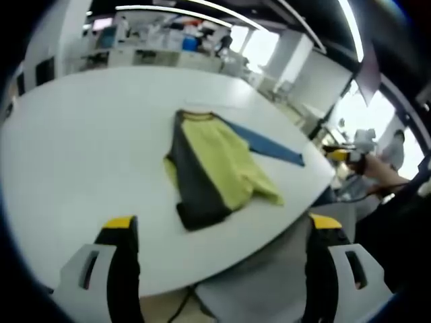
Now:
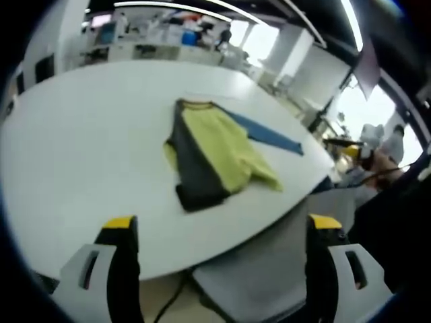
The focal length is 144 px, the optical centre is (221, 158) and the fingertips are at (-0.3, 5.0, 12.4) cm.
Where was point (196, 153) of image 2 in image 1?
[196, 168]
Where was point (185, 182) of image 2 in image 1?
[186, 200]
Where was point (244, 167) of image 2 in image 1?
[245, 183]
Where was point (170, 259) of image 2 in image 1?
[172, 277]
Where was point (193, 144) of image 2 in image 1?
[193, 158]
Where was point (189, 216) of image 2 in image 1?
[190, 235]
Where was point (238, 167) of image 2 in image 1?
[240, 184]
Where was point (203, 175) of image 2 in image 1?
[204, 192]
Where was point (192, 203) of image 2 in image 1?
[193, 221]
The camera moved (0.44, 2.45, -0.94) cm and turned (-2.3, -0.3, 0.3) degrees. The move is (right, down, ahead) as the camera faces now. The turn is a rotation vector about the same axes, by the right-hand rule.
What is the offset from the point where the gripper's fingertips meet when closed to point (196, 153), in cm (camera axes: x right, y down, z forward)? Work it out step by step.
In image 1: (196, 168)
Lens distortion: small
With the camera's turn undone = (196, 168) rotated by (2.3, 0.3, -0.3) degrees = (197, 162)
Parallax in y = 162 - 153 = 9 px, too small to triangulate
Estimated depth ~ 34.9 cm
Right of the camera = (x - centre x) * depth / focal length = (196 - 221) * 34.9 / 144 = -6.1 cm
Down from the camera = (y - centre y) * depth / focal length = (153 - 158) * 34.9 / 144 = -1.2 cm
Offset = (right, down, depth) - fingertips = (-6.1, -1.2, 34.9) - (-0.3, 5.0, 12.4) = (-5.8, -6.2, 22.5) cm
If I closed now, would that point be between the fingertips? no
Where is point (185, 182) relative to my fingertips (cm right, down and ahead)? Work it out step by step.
In image 1: (186, 200)
Lens distortion: too large to triangulate
Estimated depth ~ 27.4 cm
Right of the camera ~ -7.0 cm
Down from the camera ~ 4.9 cm
Offset = (right, down, depth) - fingertips = (-7.0, 4.9, 27.4) - (-0.3, 5.0, 12.4) = (-6.7, -0.1, 15.0) cm
If I closed now, would that point be between the fingertips? no
